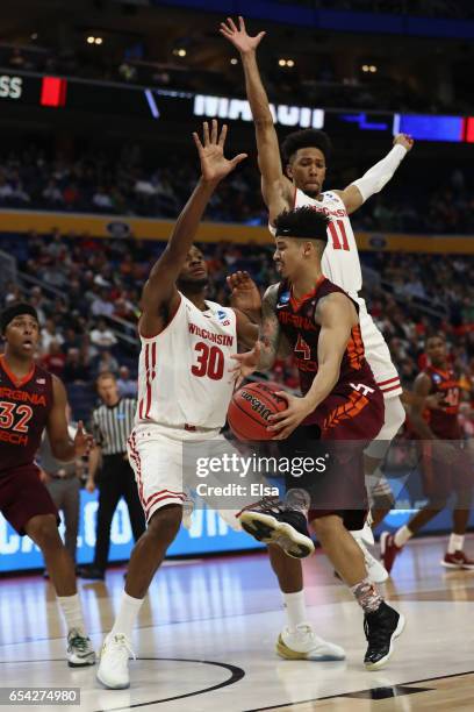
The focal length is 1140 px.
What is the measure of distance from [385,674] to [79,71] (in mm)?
23955

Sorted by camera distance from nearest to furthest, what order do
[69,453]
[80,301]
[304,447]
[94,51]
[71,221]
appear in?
[304,447]
[69,453]
[80,301]
[71,221]
[94,51]

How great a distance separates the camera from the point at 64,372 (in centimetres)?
1778

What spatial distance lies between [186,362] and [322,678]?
1.77 m

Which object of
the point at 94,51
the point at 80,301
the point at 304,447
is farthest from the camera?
the point at 94,51

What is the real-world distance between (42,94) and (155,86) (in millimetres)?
3384

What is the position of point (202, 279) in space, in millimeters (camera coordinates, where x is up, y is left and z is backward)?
(412, 186, -6199)

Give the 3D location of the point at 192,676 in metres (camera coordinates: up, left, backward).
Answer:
(-1.60, 0.22, -5.71)

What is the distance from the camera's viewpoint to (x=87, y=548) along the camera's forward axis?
12.7 metres

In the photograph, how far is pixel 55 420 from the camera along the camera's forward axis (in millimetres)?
6793

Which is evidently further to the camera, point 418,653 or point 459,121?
point 459,121

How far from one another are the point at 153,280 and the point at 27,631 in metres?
3.30

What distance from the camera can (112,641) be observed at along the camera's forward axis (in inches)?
224

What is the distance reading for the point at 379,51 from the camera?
116 feet

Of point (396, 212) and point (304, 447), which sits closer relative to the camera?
point (304, 447)

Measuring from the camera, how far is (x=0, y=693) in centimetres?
533

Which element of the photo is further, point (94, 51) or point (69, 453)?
point (94, 51)

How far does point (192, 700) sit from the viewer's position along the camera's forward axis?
5.06 meters

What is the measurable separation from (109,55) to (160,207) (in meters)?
6.62

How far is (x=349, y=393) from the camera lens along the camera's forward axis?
5684 millimetres

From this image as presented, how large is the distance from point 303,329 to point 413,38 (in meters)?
29.7

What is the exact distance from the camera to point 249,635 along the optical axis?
7137mm

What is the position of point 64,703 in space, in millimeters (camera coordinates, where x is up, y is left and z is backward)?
(-1567, 779, -5168)
